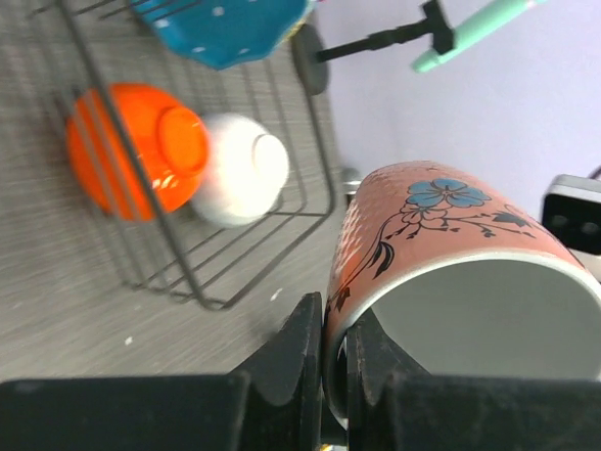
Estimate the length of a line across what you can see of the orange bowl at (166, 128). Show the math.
Real size ≈ 10.2 cm
Edges: (137, 84), (137, 219)
Size in pixels = 219 - 84 = 135 px
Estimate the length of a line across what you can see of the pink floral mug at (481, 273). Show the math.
Real size ≈ 6.5 cm
Edges: (328, 297), (576, 259)
Size in pixels = sqrt((576 - 328)^2 + (297 - 259)^2) = 251 px
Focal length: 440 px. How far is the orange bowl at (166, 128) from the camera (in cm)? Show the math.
Depth = focal length * real size / size in pixels = 440 * 10.2 / 135 = 33.2 cm
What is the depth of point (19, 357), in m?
0.297
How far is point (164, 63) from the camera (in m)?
0.436
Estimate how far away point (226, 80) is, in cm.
52.5
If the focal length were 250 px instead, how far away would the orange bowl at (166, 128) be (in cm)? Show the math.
Depth = focal length * real size / size in pixels = 250 * 10.2 / 135 = 18.9 cm
